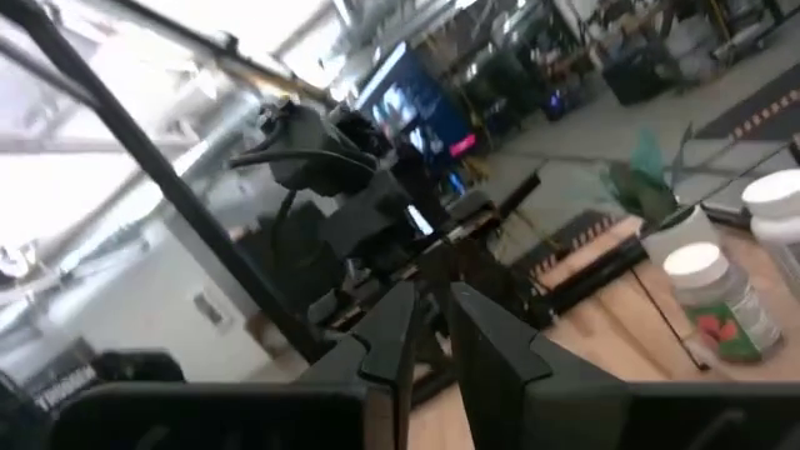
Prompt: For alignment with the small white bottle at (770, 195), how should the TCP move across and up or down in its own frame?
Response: The gripper should go 33.3 centimetres to the right and 4.6 centimetres down.

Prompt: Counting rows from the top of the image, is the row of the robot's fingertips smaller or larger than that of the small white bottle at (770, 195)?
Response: The row number is larger for the robot's fingertips.

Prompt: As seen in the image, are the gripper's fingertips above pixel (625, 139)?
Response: No.

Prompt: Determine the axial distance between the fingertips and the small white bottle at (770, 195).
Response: That'd be 26.1 centimetres.

